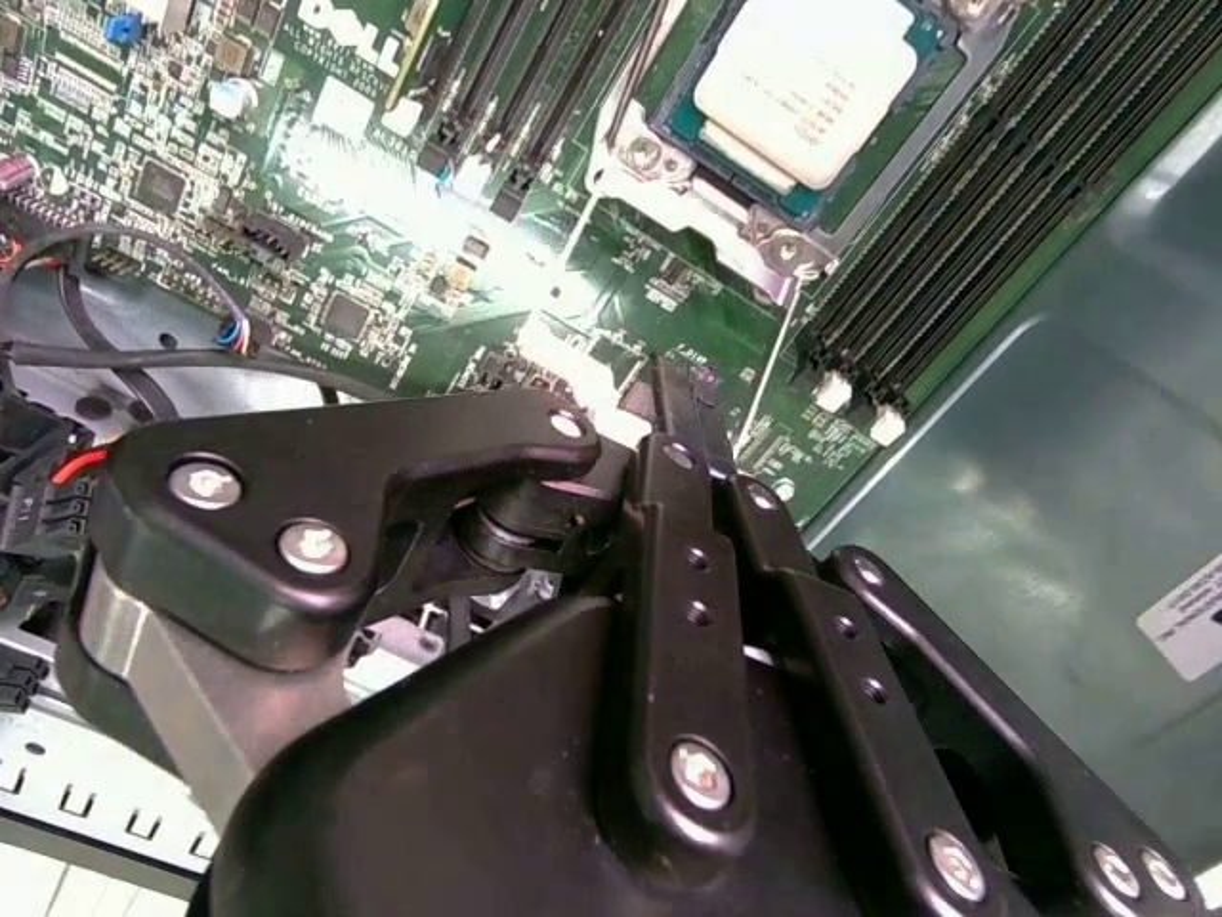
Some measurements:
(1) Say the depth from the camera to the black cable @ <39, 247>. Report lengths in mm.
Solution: 204 mm
